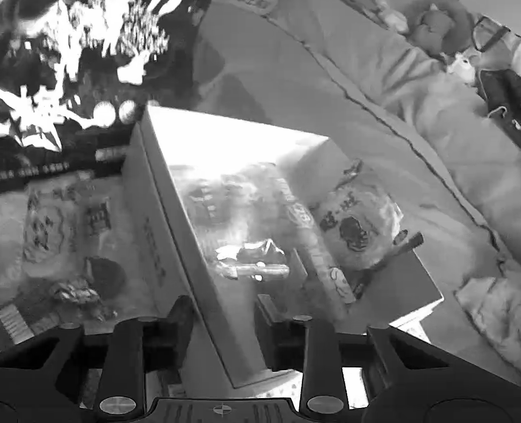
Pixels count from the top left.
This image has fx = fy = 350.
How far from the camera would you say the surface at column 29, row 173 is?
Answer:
20.7 cm.
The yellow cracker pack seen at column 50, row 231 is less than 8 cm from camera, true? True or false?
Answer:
False.
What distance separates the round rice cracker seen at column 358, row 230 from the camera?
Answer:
28.9 cm.
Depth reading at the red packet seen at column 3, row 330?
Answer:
13.2 cm.
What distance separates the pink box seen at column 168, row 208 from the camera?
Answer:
19.4 cm.
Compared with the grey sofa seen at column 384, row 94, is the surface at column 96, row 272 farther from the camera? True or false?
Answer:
False.
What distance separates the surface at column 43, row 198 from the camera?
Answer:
19.1 cm.
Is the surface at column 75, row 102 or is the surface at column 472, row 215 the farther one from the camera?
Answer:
The surface at column 472, row 215.
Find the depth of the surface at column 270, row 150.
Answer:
31.5 cm.
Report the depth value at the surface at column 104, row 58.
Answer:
20.7 cm.
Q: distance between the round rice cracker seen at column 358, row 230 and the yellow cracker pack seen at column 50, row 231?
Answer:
23.2 cm.
